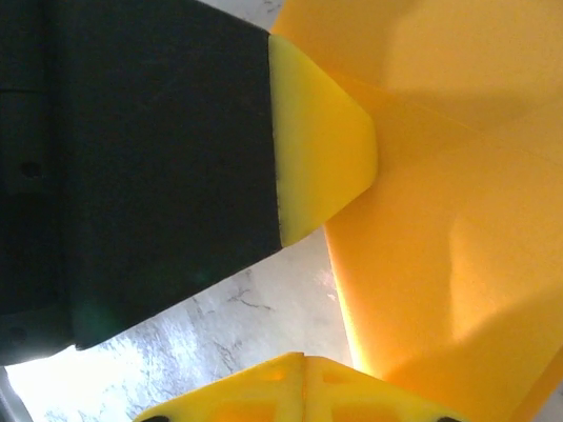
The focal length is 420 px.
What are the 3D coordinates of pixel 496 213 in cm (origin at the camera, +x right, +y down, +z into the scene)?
(4.4, 0.0, 8.3)

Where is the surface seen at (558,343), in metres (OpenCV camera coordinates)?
(0.054, 0.026, 0.077)

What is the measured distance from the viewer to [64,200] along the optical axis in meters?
0.06

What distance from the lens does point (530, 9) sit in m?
0.08

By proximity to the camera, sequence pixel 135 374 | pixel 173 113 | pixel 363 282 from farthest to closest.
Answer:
pixel 135 374 → pixel 363 282 → pixel 173 113

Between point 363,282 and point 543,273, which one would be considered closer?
point 543,273

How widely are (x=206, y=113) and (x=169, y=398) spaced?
13.3 centimetres

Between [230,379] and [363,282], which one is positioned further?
[363,282]

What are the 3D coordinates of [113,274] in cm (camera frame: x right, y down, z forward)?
(-2.5, 0.9, 6.2)

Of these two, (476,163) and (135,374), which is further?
(135,374)

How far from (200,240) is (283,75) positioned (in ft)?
0.10

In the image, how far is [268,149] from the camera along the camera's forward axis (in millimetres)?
68

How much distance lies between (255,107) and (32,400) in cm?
26.2

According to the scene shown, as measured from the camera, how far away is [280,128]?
68mm

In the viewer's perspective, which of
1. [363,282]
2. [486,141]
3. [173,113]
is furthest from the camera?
[363,282]

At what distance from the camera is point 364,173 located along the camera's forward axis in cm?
9.1

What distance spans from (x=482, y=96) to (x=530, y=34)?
0.01 m

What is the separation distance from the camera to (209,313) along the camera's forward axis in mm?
141

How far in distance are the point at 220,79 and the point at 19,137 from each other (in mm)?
31

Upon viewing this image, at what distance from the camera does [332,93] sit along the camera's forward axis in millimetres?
78

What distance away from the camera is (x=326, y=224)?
10.9 centimetres

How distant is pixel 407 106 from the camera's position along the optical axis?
9.3cm

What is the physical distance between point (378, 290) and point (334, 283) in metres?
0.01
